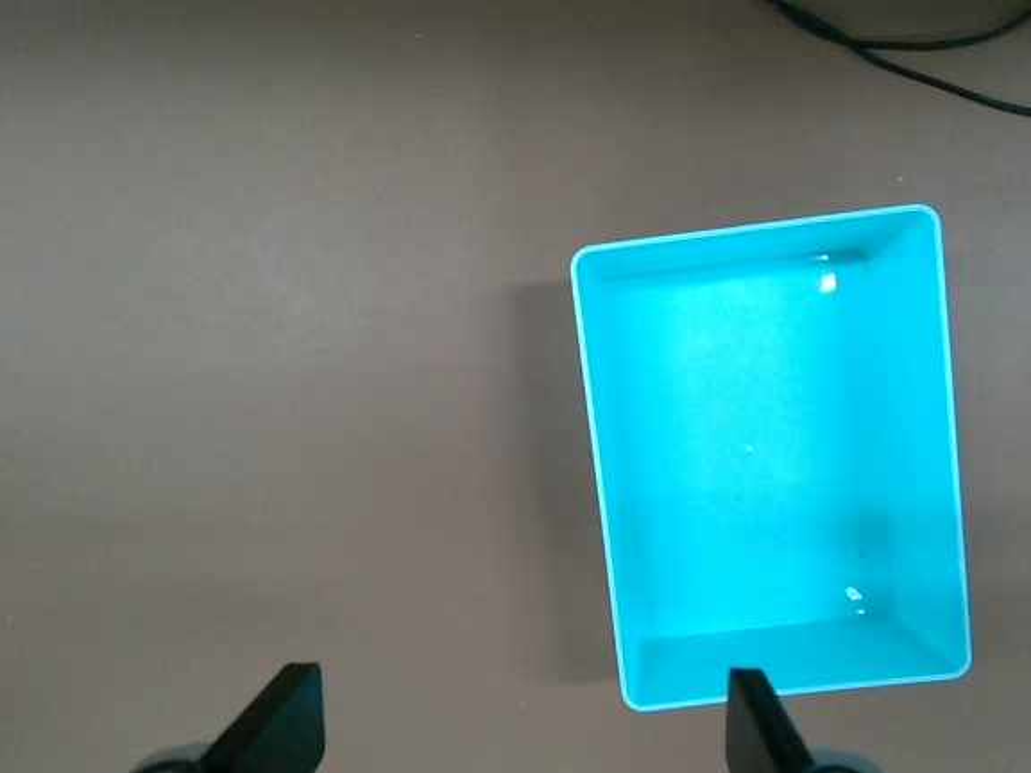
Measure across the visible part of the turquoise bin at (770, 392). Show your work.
True span ≈ 31.8 cm
Edge pixels: (753, 226), (804, 692)
Span in pixels = √((804 − 753)² + (692 − 226)²) = 469 px
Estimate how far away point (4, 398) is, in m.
0.580
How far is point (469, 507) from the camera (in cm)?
57.4
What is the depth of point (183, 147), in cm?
55.5
